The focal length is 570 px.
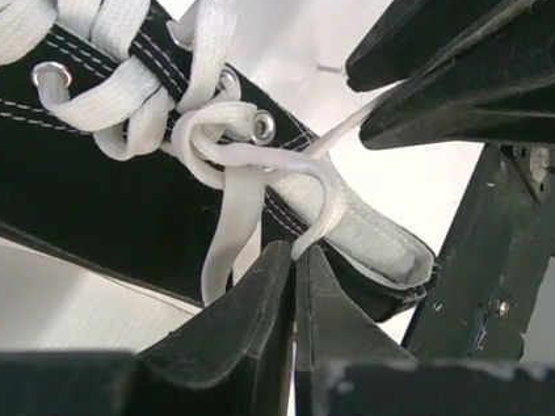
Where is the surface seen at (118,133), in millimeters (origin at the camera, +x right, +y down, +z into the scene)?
(-40, -19, 145)

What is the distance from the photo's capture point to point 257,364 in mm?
75

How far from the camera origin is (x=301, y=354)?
0.263 ft

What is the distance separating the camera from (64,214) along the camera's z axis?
154 millimetres

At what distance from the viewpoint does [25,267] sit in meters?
0.175

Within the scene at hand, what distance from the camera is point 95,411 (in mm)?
34

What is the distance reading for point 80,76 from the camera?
0.140 metres

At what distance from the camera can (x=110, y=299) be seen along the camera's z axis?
0.638 feet

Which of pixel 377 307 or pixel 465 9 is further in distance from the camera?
pixel 377 307

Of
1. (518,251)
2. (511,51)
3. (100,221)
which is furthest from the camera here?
(518,251)

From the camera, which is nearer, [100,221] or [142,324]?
[100,221]

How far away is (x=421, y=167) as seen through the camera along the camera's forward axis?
30.6 centimetres

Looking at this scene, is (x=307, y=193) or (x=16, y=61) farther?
(x=307, y=193)

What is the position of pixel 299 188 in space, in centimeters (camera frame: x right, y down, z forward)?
(0.7, -0.6, 17.6)

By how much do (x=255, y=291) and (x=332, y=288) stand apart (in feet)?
0.048

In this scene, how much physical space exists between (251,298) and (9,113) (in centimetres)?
8.0

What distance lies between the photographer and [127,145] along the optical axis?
5.61 inches

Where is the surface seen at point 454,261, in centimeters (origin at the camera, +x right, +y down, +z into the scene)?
(10.6, 3.2, 33.3)

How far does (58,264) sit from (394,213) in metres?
0.170

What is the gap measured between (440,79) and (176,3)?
4.17 inches

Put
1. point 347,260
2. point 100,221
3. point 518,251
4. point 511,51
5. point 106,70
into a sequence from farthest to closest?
point 518,251
point 347,260
point 100,221
point 106,70
point 511,51

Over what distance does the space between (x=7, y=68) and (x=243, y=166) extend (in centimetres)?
5.9

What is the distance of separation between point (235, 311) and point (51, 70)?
8.0cm
